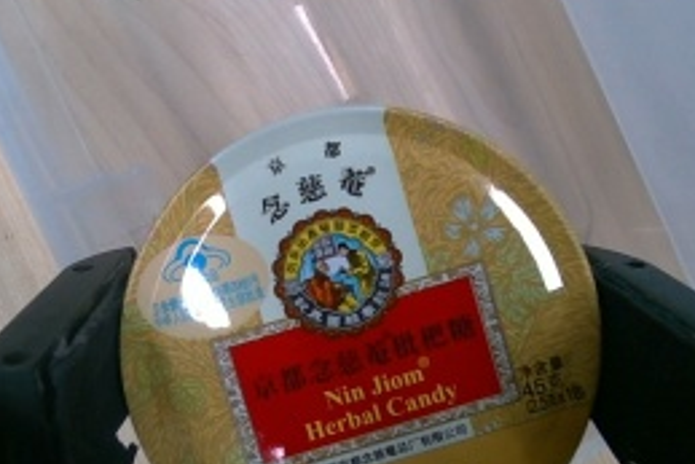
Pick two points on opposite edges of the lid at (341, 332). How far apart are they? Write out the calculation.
Real size ≈ 6.6 cm
Edges: (124, 332), (597, 332)
Apparent size = 597 - 124 = 473 px
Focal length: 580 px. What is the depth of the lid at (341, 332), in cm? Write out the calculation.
Distance = focal length · real size / apparent size = 580 · 6.6 / 473 = 8.1 cm
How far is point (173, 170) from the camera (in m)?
0.215
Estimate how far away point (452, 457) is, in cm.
8.1
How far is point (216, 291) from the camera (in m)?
0.080
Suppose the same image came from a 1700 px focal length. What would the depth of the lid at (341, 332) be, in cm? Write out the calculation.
Distance = focal length · real size / apparent size = 1700 · 6.6 / 473 = 23.7 cm
